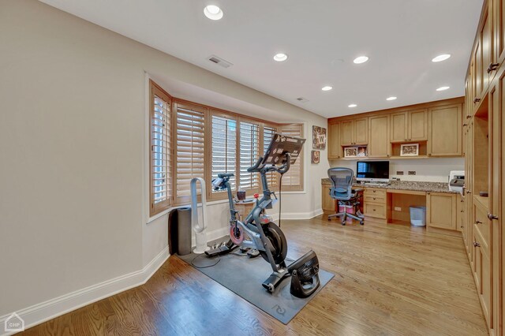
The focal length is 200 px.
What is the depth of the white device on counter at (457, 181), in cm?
361.5
